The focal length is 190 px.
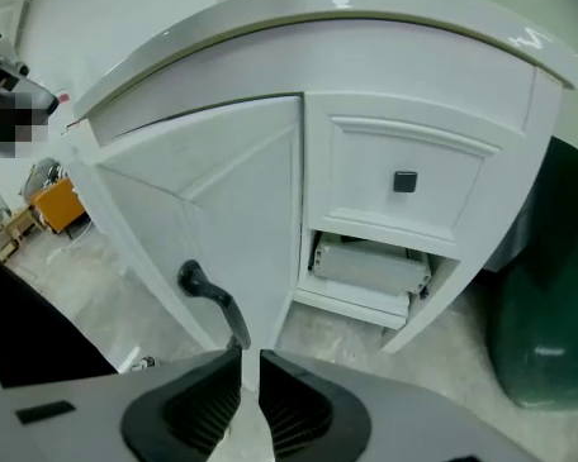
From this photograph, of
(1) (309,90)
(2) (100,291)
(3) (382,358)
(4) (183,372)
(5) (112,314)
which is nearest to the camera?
(4) (183,372)

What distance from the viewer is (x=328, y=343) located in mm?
562

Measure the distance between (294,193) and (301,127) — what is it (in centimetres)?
9.7

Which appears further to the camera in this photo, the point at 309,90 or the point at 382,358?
the point at 382,358

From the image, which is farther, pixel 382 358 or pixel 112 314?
pixel 112 314

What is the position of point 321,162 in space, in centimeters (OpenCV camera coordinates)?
(4.8, -9.9, 27.8)

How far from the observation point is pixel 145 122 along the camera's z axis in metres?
0.32

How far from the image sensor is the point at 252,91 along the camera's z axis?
0.25 metres

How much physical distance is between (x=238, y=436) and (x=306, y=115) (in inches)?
28.56

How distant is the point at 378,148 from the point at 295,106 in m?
0.12

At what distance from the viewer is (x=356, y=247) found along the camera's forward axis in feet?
1.30

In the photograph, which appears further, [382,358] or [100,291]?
[100,291]

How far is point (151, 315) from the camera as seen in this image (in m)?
0.62

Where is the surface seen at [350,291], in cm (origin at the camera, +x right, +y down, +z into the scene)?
(16.0, 15.0, 47.0)

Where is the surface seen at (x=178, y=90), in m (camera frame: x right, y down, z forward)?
(-0.180, -0.256, 0.268)

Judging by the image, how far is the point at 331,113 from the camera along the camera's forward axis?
0.23 metres

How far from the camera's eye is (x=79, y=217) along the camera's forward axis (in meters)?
1.26

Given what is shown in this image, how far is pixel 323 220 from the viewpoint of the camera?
1.091 feet

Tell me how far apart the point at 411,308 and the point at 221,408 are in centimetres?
50.7

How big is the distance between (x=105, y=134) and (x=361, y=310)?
85.0 centimetres

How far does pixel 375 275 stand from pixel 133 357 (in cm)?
85.5

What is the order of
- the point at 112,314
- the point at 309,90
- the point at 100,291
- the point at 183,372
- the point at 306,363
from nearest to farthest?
the point at 183,372, the point at 306,363, the point at 309,90, the point at 112,314, the point at 100,291

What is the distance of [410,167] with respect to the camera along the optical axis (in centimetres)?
23.9
